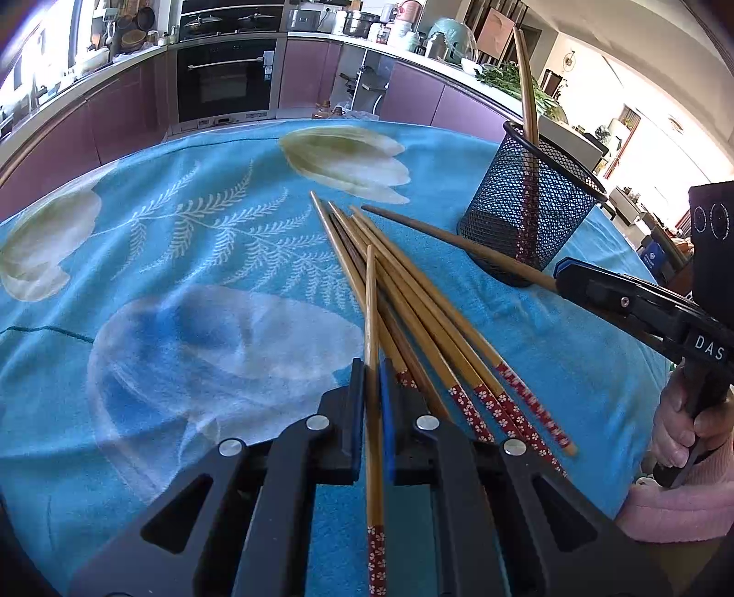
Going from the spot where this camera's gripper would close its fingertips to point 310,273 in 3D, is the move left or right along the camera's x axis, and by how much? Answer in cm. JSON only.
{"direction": "left", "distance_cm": 3.2}

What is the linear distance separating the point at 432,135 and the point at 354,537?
0.382 meters

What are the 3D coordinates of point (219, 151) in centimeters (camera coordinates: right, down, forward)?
(-12.3, -11.9, 18.6)

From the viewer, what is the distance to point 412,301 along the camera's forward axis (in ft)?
0.501

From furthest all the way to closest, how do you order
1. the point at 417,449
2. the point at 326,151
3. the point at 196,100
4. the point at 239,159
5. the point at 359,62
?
the point at 196,100
the point at 359,62
the point at 326,151
the point at 239,159
the point at 417,449

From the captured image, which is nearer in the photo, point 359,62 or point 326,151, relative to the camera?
point 326,151

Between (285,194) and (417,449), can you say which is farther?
(285,194)

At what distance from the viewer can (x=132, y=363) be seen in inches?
3.80

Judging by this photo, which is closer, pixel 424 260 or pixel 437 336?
pixel 437 336

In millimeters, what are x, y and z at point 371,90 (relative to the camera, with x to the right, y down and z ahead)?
(9, -1194, 1315)

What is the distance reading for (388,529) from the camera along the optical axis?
8.6cm

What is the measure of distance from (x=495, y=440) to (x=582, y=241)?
297mm

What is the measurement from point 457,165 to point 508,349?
219 mm

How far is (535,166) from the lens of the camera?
131 millimetres

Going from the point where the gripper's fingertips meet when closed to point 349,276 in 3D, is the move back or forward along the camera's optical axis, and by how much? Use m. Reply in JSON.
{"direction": "forward", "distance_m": 0.027}

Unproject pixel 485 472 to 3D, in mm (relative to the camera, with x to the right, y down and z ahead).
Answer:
(32, 48, 62)

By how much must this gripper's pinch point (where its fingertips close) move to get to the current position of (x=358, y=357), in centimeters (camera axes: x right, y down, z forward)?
(-0.5, -0.6, 0.1)

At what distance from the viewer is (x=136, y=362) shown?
9.8 cm

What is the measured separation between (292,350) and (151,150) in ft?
0.740

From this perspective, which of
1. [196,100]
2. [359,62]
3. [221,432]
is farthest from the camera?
[196,100]

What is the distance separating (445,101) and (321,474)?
3.643 ft

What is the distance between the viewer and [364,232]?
17.9 cm

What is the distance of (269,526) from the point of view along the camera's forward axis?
41 millimetres

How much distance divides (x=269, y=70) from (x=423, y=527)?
2390mm

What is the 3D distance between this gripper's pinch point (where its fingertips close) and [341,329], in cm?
2.4

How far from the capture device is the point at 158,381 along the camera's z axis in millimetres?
97

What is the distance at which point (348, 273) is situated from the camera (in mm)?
158
